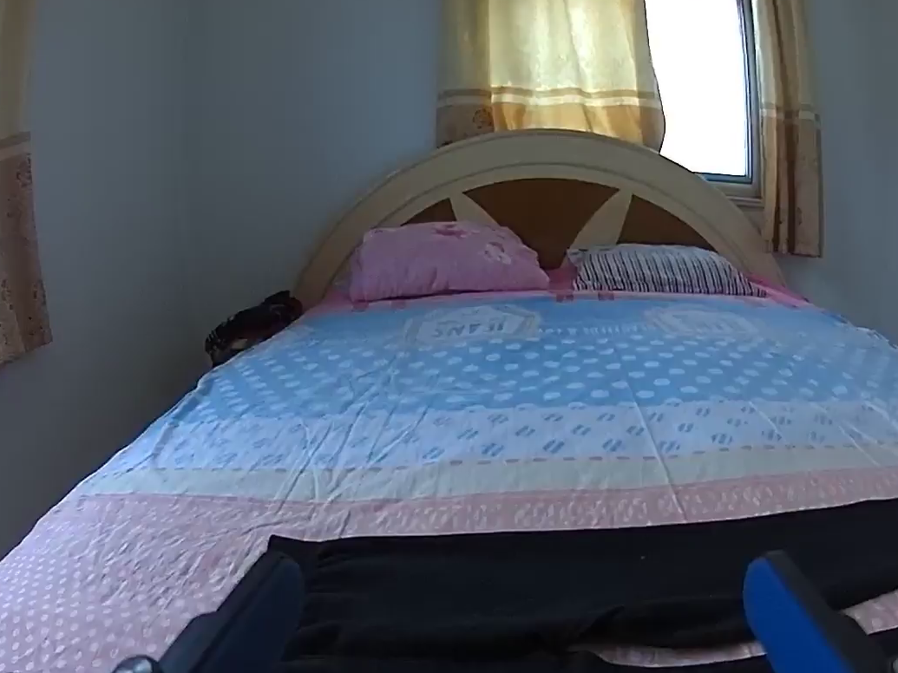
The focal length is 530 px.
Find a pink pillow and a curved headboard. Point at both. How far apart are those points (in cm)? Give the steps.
Pink pillow: at (407, 261), depth ≈ 152.7 cm
Curved headboard: at (566, 191), depth ≈ 185.5 cm
Difference in the image plane ≈ 62.7 cm
Depth difference = 185.5 - 152.7 = 32.8 cm
Straight-line distance = √(difference in the image plane² + depth difference²) = √(62.7² + 32.8²) = 70.8 cm
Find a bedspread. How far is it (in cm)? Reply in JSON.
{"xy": [470, 410], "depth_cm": 77.5}
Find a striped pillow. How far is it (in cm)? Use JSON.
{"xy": [677, 269], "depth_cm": 166.1}
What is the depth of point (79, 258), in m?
1.174
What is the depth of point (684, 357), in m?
0.992
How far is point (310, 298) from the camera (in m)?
1.967
